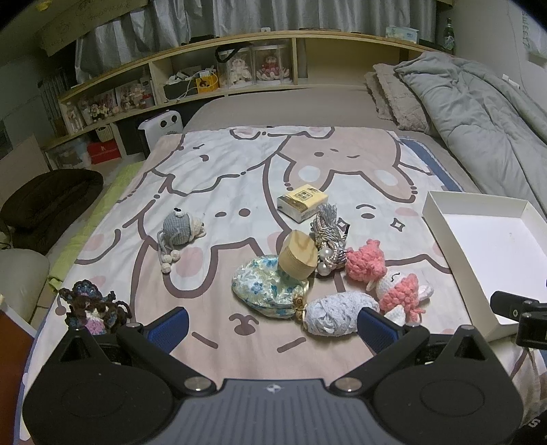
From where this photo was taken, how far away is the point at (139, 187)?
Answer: About 0.513 metres.
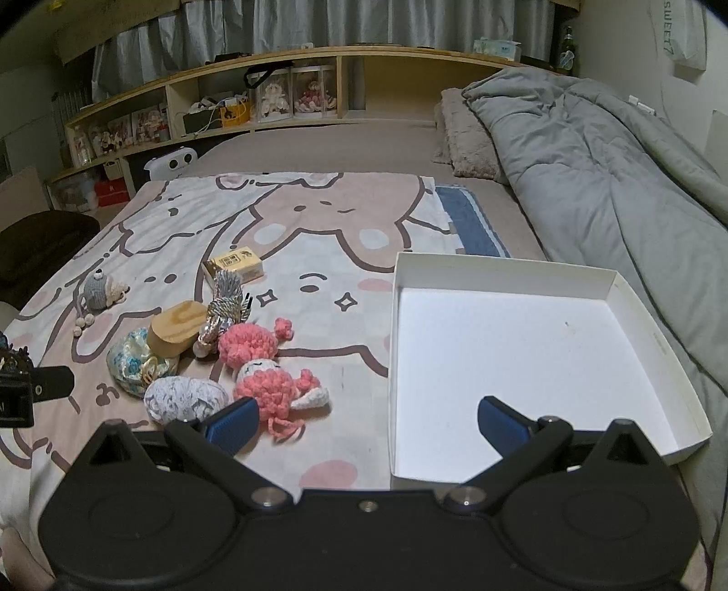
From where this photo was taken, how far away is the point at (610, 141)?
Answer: About 0.554 metres.
